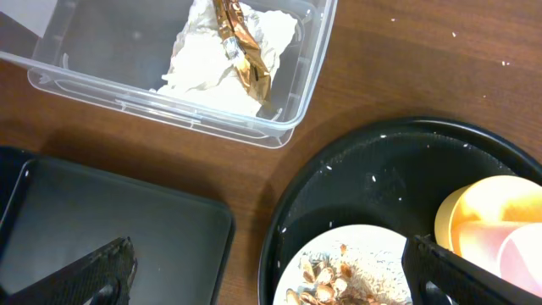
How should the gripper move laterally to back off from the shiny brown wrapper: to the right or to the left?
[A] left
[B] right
B

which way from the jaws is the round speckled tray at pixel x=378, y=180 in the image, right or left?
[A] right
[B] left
A

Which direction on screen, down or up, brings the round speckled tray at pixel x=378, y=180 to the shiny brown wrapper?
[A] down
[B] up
B

